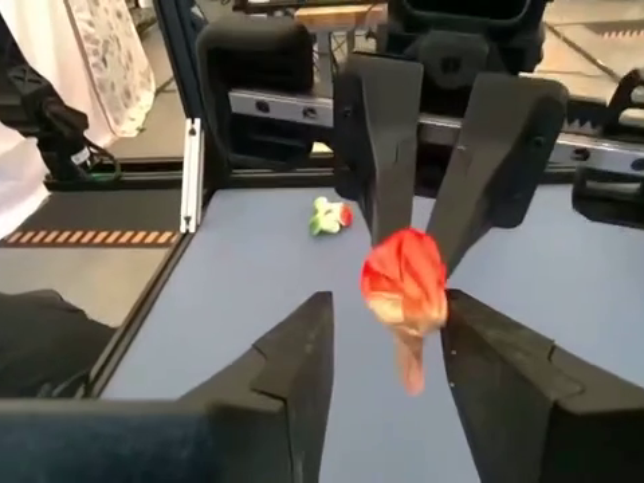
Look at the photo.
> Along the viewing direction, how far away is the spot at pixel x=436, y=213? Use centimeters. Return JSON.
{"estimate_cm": 12.8}
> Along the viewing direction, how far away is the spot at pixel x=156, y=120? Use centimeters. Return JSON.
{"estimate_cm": 316.2}
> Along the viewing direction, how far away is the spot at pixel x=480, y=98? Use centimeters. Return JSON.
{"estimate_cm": 14.1}
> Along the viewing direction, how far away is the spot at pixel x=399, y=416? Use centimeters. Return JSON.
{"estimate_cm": 33.6}
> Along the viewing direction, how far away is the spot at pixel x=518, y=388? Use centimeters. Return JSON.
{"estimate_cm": 6.5}
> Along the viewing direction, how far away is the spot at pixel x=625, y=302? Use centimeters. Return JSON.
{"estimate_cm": 39.9}
